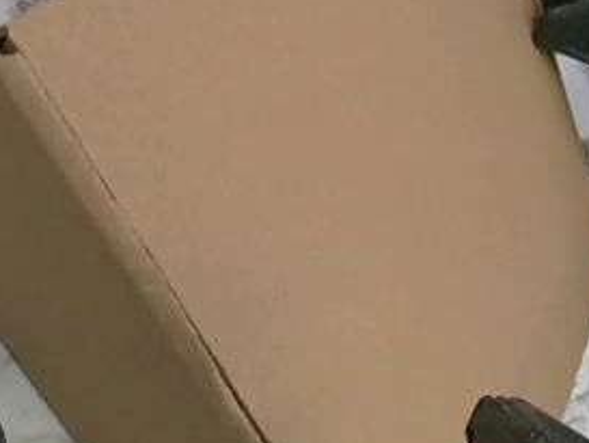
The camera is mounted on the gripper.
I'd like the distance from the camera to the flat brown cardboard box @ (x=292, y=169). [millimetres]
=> 214
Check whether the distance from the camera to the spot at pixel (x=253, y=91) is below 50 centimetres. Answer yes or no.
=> Yes
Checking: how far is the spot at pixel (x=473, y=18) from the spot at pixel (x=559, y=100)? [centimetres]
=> 8.2
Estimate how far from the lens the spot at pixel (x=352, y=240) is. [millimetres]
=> 231
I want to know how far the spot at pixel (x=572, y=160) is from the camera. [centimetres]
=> 38.4
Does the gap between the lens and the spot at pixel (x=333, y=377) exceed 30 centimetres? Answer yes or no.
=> No
